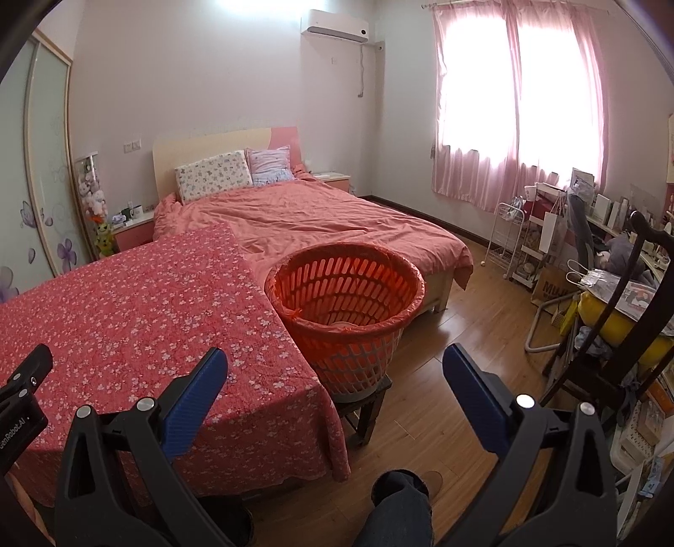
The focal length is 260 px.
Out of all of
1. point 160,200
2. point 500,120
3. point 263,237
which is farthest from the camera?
point 160,200

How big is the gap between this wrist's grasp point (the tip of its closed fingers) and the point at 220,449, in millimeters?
216

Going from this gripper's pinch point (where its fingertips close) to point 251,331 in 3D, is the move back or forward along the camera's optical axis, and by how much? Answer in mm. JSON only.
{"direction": "forward", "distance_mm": 187}

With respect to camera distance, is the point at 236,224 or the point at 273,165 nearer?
the point at 236,224

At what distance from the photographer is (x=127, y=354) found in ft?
0.843

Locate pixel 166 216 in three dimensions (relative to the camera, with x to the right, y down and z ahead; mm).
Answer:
(-1200, -409, 1526)

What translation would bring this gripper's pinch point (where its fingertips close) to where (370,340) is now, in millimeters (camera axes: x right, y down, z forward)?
(45, 53, 216)

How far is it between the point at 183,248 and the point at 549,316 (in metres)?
2.004

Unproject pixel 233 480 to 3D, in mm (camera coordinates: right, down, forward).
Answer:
(-139, 280, 251)

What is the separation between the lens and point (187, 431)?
0.222 ft

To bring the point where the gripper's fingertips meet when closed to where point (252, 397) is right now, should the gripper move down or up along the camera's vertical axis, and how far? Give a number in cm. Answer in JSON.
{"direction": "down", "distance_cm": 8.7}

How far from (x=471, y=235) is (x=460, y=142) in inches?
37.08

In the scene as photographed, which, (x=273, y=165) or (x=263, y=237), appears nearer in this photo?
(x=263, y=237)

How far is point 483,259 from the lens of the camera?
2011mm

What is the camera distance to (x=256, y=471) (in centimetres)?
26.8

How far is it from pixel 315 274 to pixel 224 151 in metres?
2.110

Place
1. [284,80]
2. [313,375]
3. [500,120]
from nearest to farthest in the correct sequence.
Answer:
[313,375] → [500,120] → [284,80]

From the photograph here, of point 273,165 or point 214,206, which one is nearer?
point 214,206

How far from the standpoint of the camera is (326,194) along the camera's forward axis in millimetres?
1879

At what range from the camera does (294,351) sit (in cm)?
28.9

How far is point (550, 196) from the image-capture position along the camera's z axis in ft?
4.261

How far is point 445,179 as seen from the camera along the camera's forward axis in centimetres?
234.6

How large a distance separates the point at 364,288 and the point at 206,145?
2.195 metres

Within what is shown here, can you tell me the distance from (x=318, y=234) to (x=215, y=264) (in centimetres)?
80.0

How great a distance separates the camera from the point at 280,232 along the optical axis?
1.281m

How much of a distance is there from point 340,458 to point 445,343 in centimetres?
104.7

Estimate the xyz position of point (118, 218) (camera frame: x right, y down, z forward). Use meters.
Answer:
(-1.842, -0.475, 1.587)
